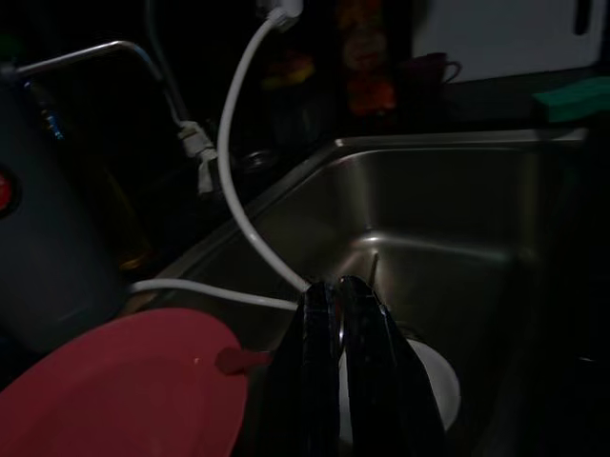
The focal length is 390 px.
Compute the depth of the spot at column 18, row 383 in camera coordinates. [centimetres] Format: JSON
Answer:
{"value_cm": 30.1}
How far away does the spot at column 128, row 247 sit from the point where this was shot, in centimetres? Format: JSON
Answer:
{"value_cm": 45.9}
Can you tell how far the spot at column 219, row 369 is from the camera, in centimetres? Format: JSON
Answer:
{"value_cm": 27.0}
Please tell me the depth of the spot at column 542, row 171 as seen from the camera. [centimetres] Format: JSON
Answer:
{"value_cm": 52.9}
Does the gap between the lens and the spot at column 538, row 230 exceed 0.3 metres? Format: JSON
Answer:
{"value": true}
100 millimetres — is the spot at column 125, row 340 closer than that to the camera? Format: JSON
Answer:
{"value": false}
